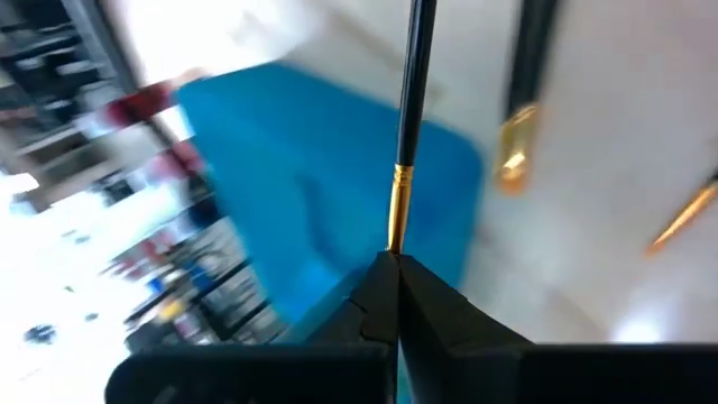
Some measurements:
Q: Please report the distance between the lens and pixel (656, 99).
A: around 108 mm
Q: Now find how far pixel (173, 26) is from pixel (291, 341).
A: around 306 mm
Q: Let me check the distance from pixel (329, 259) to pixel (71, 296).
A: around 4137 mm
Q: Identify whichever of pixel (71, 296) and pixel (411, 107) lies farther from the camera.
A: pixel (71, 296)
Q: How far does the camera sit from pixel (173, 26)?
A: around 337 mm
